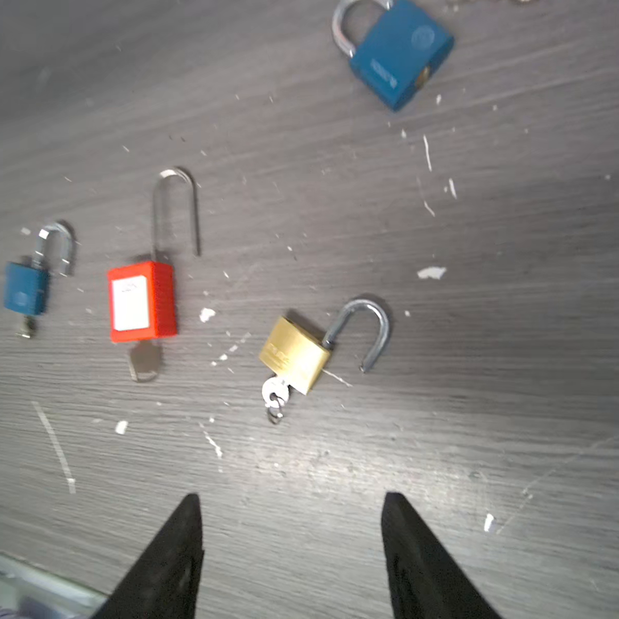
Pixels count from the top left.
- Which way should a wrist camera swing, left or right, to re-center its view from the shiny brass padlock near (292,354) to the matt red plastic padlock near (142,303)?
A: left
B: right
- A
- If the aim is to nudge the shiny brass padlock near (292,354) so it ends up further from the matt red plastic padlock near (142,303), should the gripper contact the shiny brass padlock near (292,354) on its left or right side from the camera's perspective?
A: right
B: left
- B
